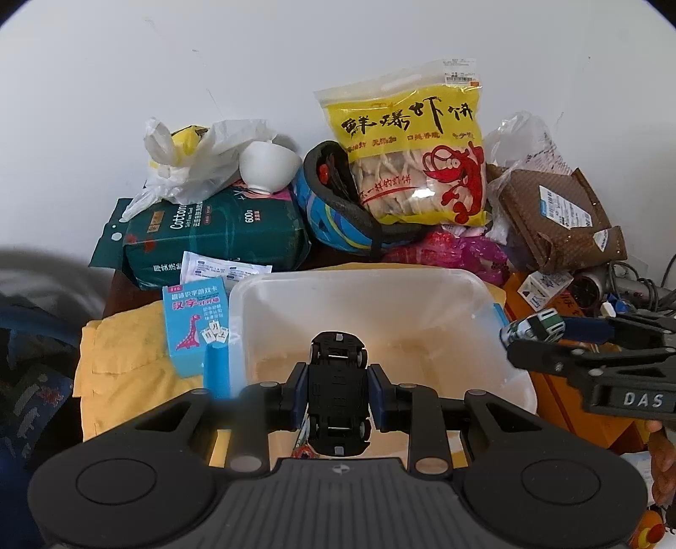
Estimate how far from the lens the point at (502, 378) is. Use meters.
0.296
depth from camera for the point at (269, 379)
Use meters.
0.366
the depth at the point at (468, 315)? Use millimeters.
352
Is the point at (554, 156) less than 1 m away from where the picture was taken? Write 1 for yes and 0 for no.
1
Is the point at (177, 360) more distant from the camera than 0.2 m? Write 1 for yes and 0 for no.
1
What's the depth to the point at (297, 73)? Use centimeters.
41.0
